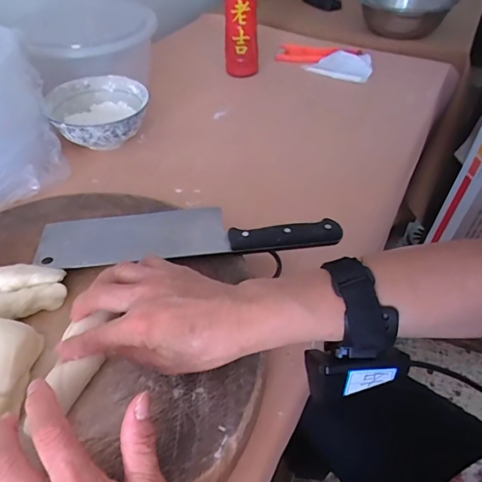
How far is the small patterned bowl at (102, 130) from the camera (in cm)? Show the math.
Edges: (44, 99), (149, 99)
Physical size parallel to the image plane ≈ 15.2 cm
Size in pixels = 149 - 44 = 105 px
Focal length ≈ 420 px
Depth = focal length · physical size / size in pixels = 420 · 15.2 / 105 = 60.8 cm
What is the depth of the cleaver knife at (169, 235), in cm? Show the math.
Edges: (38, 244), (338, 223)
Physical size parallel to the image plane ≈ 30.4 cm
Size in pixels = √((338 - 38)² + (244 - 223)²) = 301 px
Depth = focal length · physical size / size in pixels = 420 · 30.4 / 301 = 42.4 cm
